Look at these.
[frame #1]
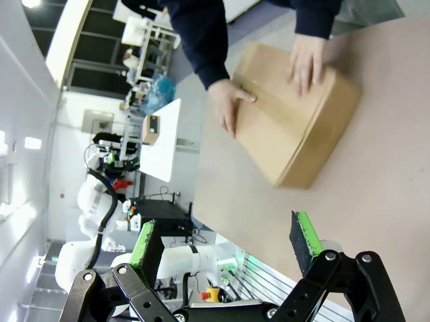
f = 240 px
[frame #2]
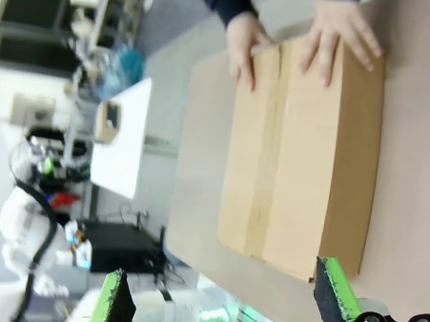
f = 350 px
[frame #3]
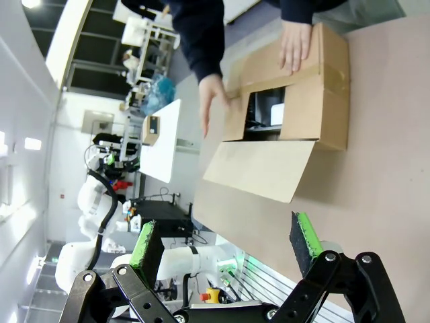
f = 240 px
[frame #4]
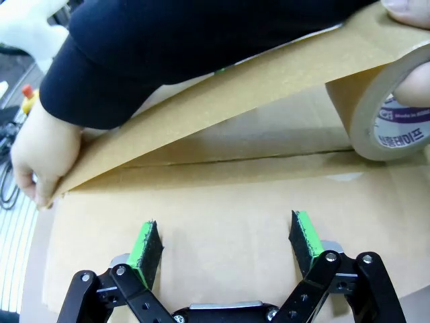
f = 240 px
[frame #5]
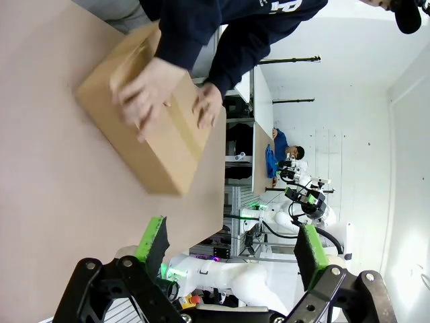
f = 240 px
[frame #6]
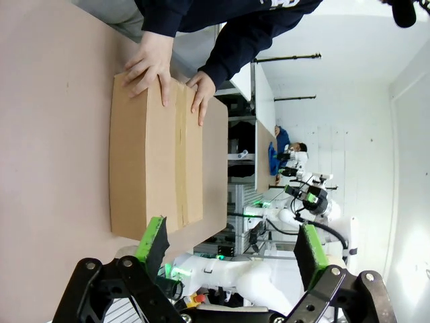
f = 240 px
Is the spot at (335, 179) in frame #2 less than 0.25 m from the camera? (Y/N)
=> N.
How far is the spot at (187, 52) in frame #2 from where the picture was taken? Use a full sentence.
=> The spot at (187, 52) in frame #2 has a depth from the camera of 3.18 m.
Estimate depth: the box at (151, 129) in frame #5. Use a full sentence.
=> The box at (151, 129) in frame #5 has a depth from the camera of 0.45 m.
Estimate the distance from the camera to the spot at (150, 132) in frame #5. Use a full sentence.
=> The estimated depth of the spot at (150, 132) in frame #5 from the camera is 0.46 m.
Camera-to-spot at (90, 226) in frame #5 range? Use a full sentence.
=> The spot at (90, 226) in frame #5 has a depth from the camera of 0.44 m.
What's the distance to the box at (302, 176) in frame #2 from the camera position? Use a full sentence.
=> The box at (302, 176) in frame #2 sits 0.45 m from the camera.
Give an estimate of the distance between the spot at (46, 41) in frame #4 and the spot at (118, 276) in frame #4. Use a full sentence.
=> A string stretched from the spot at (46, 41) in frame #4 to the spot at (118, 276) in frame #4 would measure 0.57 m.
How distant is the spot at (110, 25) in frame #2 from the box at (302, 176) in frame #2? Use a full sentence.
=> The spot at (110, 25) in frame #2 lies at a distance from the box at (302, 176) in frame #2 of about 4.56 m.
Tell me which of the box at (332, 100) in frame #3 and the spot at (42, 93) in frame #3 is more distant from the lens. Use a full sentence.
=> Of the box at (332, 100) in frame #3 and the spot at (42, 93) in frame #3, the camera is farther from the spot at (42, 93) in frame #3.
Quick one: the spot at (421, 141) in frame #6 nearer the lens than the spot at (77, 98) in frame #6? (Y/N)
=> N.
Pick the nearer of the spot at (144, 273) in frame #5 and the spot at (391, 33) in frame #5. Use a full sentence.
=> When the spot at (144, 273) in frame #5 and the spot at (391, 33) in frame #5 are compared by distance to the camera, the closer is the spot at (144, 273) in frame #5.
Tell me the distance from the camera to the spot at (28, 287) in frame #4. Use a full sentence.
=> From where the picture was taken, the spot at (28, 287) in frame #4 is about 0.23 m away.
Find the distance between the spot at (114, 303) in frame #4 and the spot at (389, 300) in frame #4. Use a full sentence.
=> Measured point to point, the spot at (114, 303) in frame #4 and the spot at (389, 300) in frame #4 are 0.11 m apart.
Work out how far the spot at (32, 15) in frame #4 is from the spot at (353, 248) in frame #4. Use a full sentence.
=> Taking depth into account, the spot at (32, 15) in frame #4 and the spot at (353, 248) in frame #4 are 0.64 m apart.
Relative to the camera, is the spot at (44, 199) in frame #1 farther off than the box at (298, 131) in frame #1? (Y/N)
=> Y.
